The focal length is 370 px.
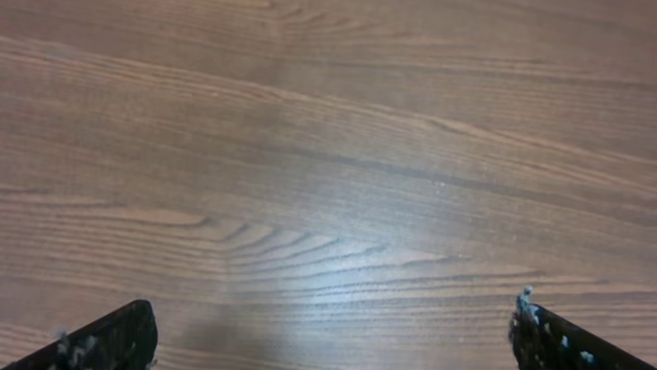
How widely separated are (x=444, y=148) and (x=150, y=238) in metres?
0.328

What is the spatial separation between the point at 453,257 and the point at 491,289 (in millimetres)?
52

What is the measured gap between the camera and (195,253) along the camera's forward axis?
14.07 inches

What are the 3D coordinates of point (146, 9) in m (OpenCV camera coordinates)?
(-0.215, -0.208, 0.441)

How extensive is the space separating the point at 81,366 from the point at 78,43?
1.505 ft

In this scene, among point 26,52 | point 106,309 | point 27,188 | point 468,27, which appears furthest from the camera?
point 468,27

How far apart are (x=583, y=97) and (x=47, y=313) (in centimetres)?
64.9

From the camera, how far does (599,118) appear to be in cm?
47.0

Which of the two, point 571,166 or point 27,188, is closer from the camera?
point 27,188

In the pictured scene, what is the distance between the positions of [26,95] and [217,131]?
19.8 cm

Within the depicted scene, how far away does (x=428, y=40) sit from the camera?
478mm

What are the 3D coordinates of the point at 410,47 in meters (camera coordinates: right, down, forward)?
(0.105, -0.176, 0.470)

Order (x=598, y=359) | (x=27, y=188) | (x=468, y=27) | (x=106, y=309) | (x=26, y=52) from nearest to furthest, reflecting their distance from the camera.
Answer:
(x=598, y=359) < (x=106, y=309) < (x=27, y=188) < (x=26, y=52) < (x=468, y=27)

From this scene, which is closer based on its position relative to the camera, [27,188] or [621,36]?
[27,188]

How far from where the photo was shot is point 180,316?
33.8 cm

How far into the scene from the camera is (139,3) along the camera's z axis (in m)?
0.443

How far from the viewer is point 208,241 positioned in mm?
363

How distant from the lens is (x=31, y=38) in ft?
1.350

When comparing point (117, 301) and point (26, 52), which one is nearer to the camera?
point (117, 301)

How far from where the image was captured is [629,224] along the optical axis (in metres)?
0.425

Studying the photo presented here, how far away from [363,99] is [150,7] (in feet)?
0.907

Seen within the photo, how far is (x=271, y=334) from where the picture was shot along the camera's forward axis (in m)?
0.342

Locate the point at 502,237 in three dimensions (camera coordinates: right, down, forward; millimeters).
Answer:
(192, 58, 400)
